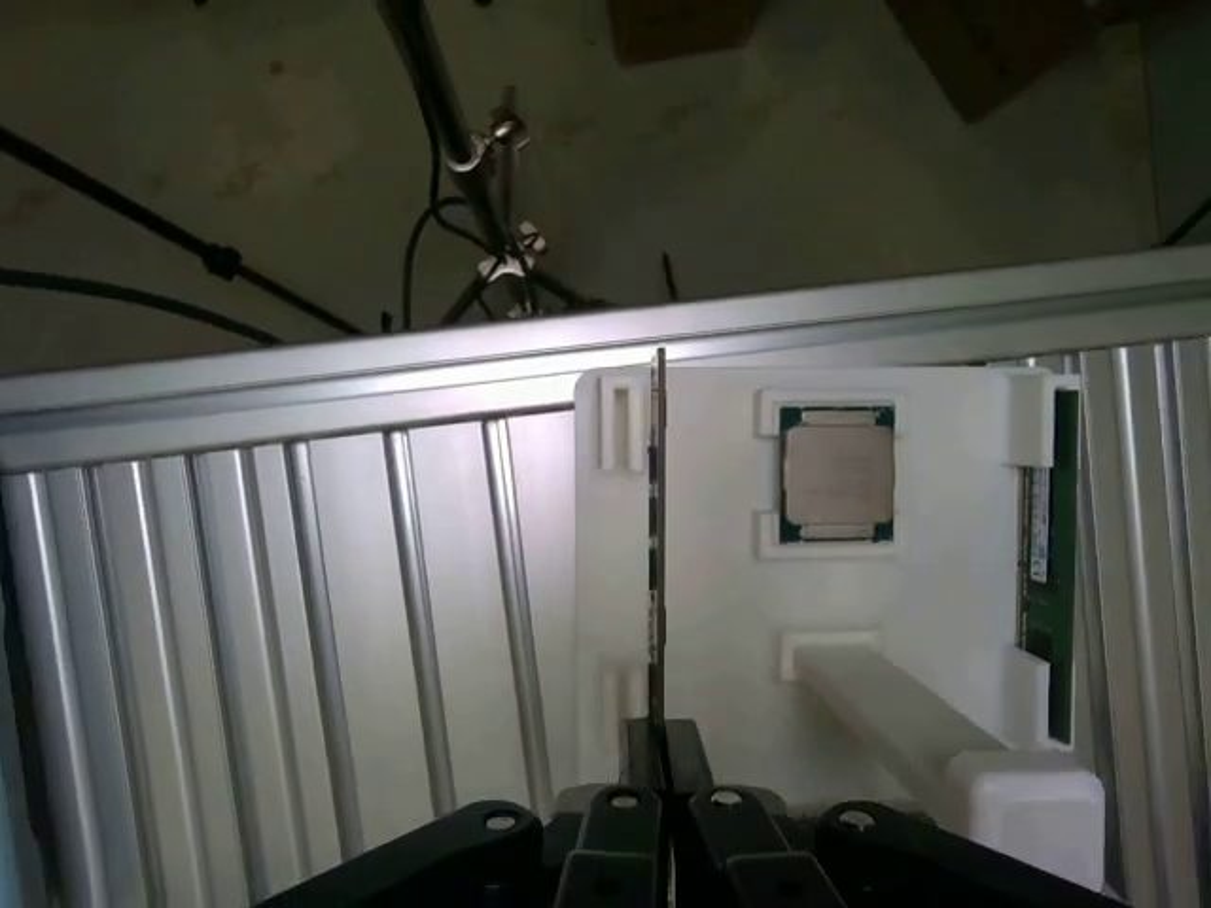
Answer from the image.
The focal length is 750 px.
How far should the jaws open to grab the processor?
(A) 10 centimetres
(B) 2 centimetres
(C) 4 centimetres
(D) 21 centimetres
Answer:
(C) 4 centimetres
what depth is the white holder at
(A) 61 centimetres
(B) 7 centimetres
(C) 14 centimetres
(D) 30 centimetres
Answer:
(D) 30 centimetres
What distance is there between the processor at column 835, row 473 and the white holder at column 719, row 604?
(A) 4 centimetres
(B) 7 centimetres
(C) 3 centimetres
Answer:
(B) 7 centimetres
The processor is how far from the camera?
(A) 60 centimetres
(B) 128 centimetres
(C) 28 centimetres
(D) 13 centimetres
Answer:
(C) 28 centimetres
